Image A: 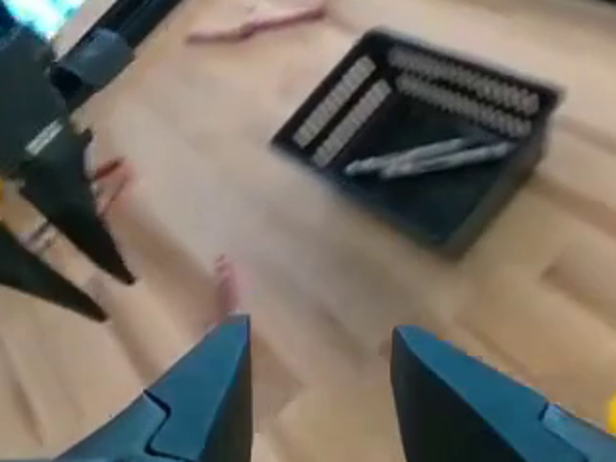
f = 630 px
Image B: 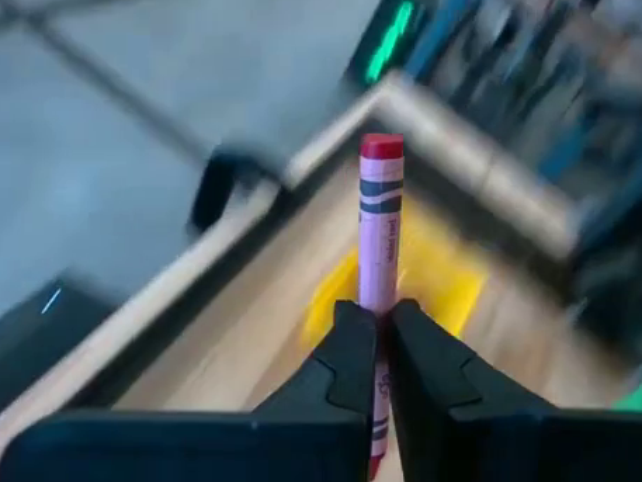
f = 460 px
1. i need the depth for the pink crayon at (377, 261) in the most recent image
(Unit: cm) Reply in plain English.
It's 9.1 cm away.
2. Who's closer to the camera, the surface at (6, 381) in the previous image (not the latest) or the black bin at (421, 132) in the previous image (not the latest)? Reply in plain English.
Looks like the black bin at (421, 132) in the previous image (not the latest).
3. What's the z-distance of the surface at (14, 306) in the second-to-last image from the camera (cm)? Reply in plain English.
56.4 cm from the camera.
